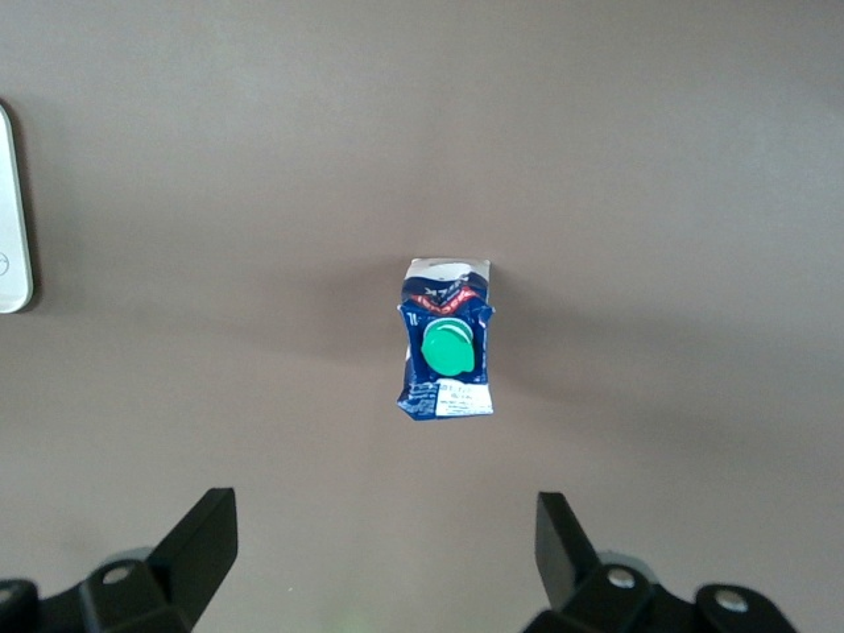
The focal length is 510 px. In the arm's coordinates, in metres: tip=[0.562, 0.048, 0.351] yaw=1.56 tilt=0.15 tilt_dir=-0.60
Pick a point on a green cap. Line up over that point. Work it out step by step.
Green cap: at (446, 342)
Where the gripper would land: (426, 354)
Error right in the picture: about 0.013 m
Error up in the picture: about 0.009 m
Picture right, in the arm's axes = (cos(yaw), sin(yaw)) = (cos(1.56), sin(1.56)) = (0.011, 1.000)
Picture up, in the arm's axes = (-sin(yaw), cos(yaw)) = (-1.000, 0.011)
Move = error right * picture right + error up * picture up = 0.013 * (0.011, 1.000) + 0.009 * (-1.000, 0.011) = (-0.009, 0.013) m
New position = tip + move = (0.562, 0.048) + (-0.009, 0.013) = (0.553, 0.061) m
Distance to move = sqrt((-0.009)^2 + 0.013^2) = 0.016 m
Lined up already (within 0.02 m)? 0.016 < 0.02, so yes
